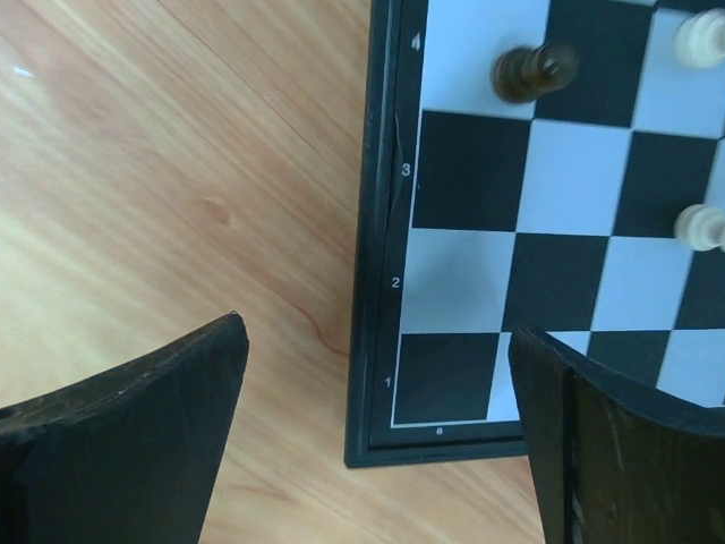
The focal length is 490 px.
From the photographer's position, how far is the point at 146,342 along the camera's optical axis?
170 mm

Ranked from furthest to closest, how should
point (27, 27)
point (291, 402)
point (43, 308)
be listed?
1. point (291, 402)
2. point (43, 308)
3. point (27, 27)

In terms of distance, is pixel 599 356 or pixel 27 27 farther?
pixel 599 356

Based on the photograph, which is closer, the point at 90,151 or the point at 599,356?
the point at 90,151

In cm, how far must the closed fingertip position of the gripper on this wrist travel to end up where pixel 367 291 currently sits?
1.2

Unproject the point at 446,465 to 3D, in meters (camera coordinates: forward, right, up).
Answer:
(0.204, 0.036, -0.082)

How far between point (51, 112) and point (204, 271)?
63 millimetres

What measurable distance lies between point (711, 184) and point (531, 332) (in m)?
0.10

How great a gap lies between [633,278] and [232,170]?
0.14 metres

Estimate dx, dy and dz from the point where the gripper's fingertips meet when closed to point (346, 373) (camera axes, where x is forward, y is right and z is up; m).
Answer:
(0.035, -0.010, -0.021)

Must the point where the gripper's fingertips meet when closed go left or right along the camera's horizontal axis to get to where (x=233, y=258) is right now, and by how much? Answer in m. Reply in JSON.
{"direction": "left", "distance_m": 0.047}

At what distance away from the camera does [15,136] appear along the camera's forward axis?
0.480 ft

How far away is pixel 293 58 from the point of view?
0.15 metres

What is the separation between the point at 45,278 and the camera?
15.9cm

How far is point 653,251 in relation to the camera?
166 millimetres

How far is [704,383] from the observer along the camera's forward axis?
0.615 ft

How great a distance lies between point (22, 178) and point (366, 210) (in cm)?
10.2

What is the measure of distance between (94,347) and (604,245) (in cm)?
17.6

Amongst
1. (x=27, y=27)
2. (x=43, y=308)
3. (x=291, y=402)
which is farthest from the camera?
(x=291, y=402)

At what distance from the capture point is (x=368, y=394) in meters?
0.17

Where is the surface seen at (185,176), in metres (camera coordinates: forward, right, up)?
(0.156, -0.055, 0.030)

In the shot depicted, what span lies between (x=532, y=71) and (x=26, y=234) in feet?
0.51

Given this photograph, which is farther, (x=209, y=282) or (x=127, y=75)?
(x=209, y=282)

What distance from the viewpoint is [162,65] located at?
5.76 inches

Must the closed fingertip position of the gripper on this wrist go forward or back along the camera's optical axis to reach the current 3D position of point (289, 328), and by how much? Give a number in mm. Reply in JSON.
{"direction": "forward", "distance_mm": 27}

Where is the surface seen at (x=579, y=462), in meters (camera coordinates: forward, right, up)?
(0.089, 0.041, -0.036)

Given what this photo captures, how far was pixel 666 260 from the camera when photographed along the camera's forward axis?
168mm
